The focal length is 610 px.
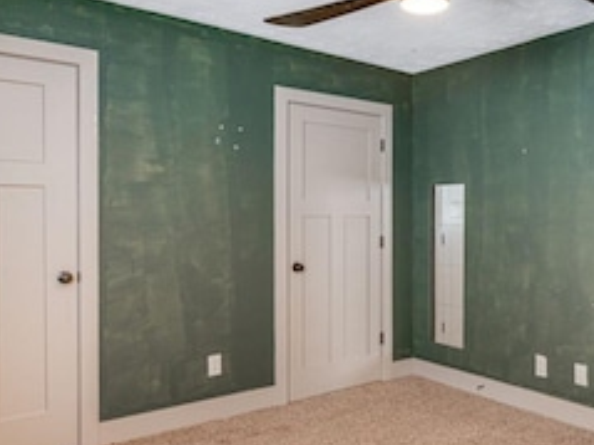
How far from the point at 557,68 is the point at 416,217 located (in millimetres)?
1618

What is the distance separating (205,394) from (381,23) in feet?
8.12

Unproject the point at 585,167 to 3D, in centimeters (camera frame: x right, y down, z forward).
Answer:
(176, -33, 344)

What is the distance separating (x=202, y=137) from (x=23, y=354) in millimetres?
1510

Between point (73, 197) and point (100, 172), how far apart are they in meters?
0.19

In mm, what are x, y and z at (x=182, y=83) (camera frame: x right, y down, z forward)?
(-616, -820, 3833)

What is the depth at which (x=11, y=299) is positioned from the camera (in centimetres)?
339

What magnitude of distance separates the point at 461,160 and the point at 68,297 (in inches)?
105

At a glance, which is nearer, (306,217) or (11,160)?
(11,160)

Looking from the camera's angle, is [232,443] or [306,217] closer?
[232,443]

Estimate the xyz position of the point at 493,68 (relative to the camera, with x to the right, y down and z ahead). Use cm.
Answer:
(140, -108, 410)

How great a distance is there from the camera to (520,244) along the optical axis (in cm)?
389

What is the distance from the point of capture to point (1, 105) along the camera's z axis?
3362mm

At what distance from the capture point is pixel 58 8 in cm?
350

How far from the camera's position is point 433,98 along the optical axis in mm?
4597

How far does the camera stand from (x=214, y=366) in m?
3.93

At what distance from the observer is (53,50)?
347 centimetres

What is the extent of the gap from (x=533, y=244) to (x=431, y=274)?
1.01 m

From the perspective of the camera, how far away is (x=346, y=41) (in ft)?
13.2

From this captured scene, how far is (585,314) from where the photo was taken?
3439 millimetres

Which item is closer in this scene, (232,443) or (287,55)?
(232,443)
